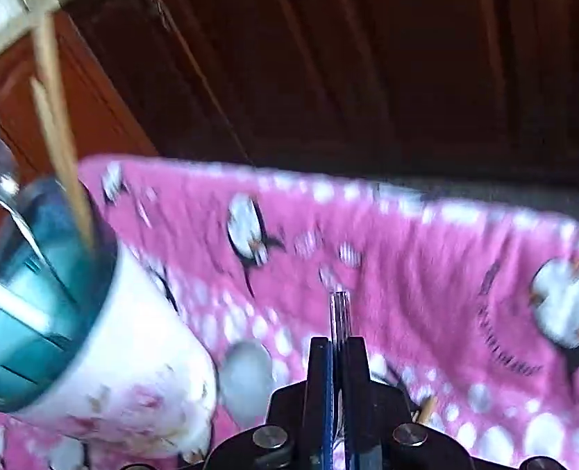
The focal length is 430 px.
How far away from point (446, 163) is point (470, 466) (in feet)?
3.148

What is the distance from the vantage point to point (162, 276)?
1.032 ft

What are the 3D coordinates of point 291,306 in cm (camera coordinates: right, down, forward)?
(0.1, 4.1, 24.3)

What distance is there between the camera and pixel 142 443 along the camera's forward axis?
0.205 meters

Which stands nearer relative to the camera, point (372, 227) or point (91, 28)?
point (372, 227)

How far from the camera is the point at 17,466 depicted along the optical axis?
0.261 metres

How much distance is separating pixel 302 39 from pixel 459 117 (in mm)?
369

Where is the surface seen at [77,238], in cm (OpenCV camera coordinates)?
(-12.4, 0.2, 22.8)

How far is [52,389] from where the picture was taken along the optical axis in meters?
0.149

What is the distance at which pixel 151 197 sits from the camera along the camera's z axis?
33.8 cm

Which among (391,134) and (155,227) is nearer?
(155,227)

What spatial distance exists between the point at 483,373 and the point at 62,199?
23.3cm

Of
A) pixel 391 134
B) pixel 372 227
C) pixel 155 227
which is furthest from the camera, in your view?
pixel 391 134

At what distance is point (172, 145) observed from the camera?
4.446ft

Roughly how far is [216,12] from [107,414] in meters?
0.911

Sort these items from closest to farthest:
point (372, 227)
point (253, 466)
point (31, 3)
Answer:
point (253, 466)
point (372, 227)
point (31, 3)

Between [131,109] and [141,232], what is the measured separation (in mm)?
1102

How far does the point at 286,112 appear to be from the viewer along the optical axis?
1.035 metres

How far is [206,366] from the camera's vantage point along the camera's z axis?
25.2cm

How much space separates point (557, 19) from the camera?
0.548 metres

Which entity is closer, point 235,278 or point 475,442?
point 475,442

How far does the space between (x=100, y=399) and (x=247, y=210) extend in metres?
0.145

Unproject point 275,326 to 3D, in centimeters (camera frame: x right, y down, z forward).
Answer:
(-0.8, 5.4, 24.9)
